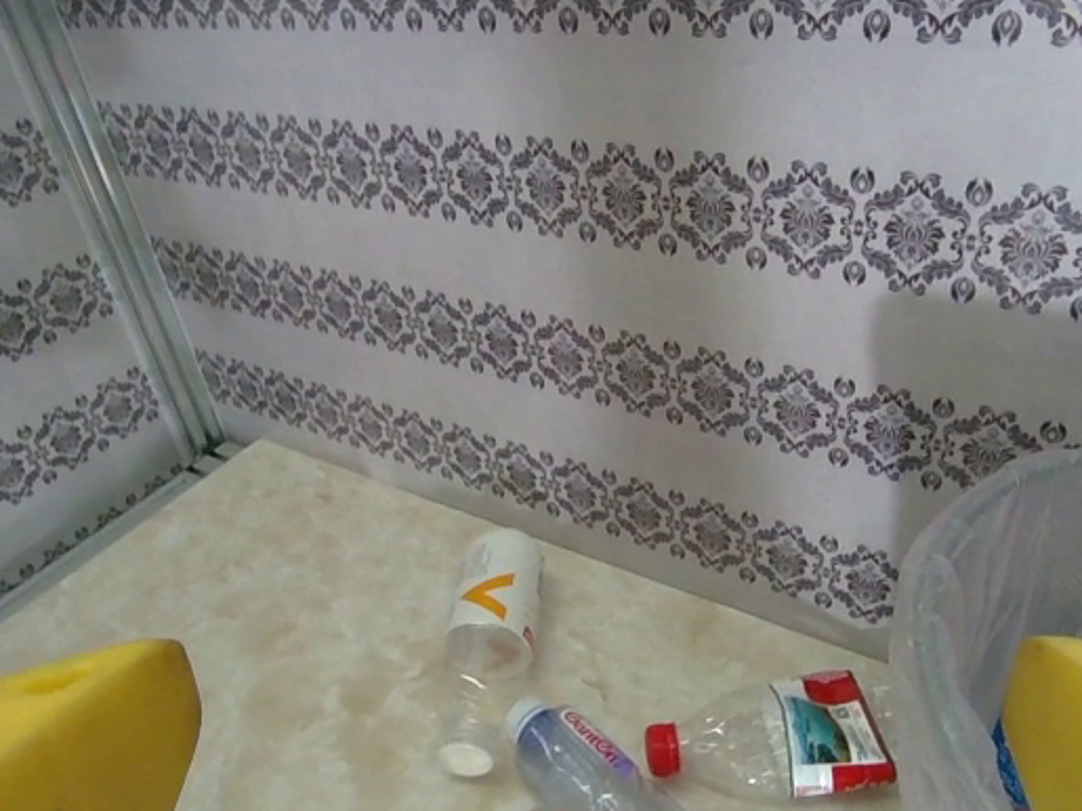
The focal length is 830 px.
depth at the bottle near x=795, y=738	52.4 centimetres
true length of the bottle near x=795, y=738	15.0 centimetres
